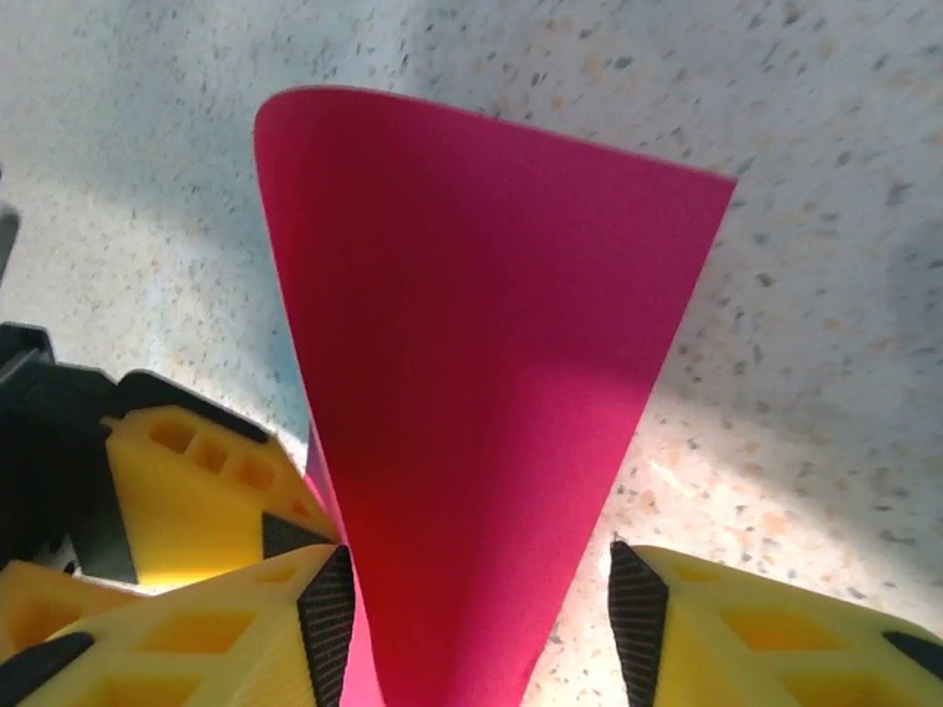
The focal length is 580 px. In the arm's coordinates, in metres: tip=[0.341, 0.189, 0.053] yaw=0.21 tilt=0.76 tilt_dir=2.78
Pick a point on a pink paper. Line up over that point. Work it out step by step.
Pink paper: pixel (489, 276)
Where the gripper would land: (610, 501)
Gap right in the image ≈ -0.025 m
Gap up in the image ≈ 0.050 m
Image right, in the arm's axes = (cos(yaw), sin(yaw)) = (cos(0.21), sin(0.21)) = (0.978, 0.208)
Image up, in the arm's axes = (-sin(yaw), cos(yaw)) = (-0.208, 0.978)
Move = gap right · image right + gap up · image up = -0.025 · (0.978, 0.208) + 0.050 · (-0.208, 0.978) = (-0.035, 0.044) m
Target = tip + move = (0.341, 0.189) + (-0.035, 0.044) = (0.306, 0.233) m
Distance to move = √((-0.035)² + 0.044²) = 0.056 m
Lined up already (within 0.02 m)? 0.056 ≥ 0.02, so no
